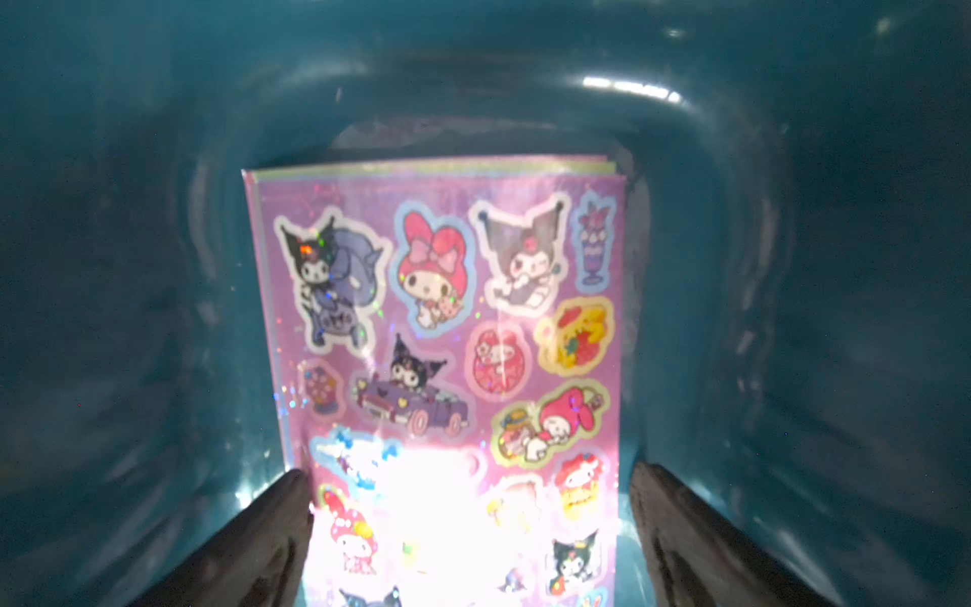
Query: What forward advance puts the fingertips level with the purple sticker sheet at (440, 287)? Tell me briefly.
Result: I'd say 0.7 cm.
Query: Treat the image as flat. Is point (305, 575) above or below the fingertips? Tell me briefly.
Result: Point (305, 575) appears below the fingertips in the image.
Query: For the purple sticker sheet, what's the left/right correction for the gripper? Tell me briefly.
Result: Roughly 0.8 cm left for the purple sticker sheet.
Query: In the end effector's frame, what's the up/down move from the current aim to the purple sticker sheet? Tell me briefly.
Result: It's 5.4 cm up.
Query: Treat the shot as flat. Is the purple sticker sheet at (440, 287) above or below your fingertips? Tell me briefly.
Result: The purple sticker sheet at (440, 287) appears above the fingertips in the shot.
